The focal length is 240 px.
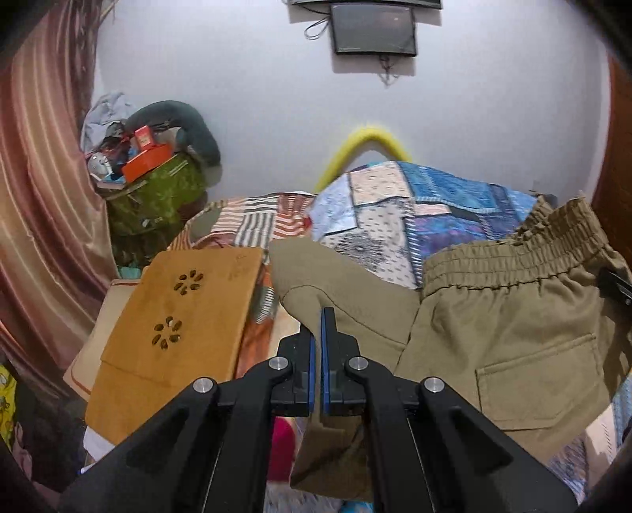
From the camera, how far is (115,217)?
0.969 m

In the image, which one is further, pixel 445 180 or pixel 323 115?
pixel 323 115

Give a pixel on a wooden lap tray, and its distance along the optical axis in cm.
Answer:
[177, 335], 38.3 cm

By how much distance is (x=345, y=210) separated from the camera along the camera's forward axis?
0.522 m

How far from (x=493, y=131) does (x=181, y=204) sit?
1814 millimetres

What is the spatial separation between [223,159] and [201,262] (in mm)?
964

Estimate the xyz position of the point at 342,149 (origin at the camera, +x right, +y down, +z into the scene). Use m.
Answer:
(0.134, -0.563, 1.218)

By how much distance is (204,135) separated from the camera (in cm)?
107.8

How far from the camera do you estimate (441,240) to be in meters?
0.433

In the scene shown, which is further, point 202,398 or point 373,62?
point 373,62

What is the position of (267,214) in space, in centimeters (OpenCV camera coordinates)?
(-15.5, -12.3, 73.4)

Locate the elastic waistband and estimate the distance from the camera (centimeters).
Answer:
(514, 255), 17.9 centimeters

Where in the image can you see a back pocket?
[537, 378]

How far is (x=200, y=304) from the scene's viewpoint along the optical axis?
43.9cm

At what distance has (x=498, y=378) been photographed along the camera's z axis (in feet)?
0.407

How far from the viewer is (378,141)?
3.837 feet

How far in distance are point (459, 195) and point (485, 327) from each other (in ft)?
1.514

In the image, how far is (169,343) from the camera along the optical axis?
368 mm

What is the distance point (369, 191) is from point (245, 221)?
387 mm

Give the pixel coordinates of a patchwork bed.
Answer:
(442, 205)

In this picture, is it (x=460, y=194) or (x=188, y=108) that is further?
(x=188, y=108)
